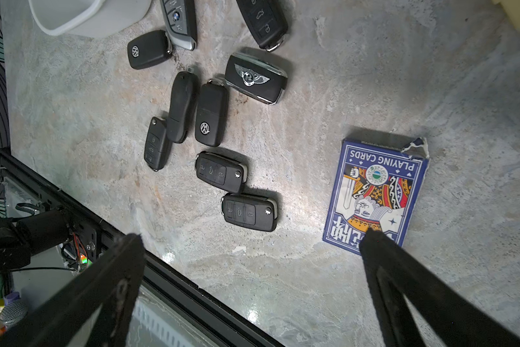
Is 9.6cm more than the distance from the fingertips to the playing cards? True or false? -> False.
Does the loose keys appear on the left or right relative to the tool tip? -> Left.
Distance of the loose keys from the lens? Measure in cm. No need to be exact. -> 24cm.
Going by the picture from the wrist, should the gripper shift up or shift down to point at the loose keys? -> Up.
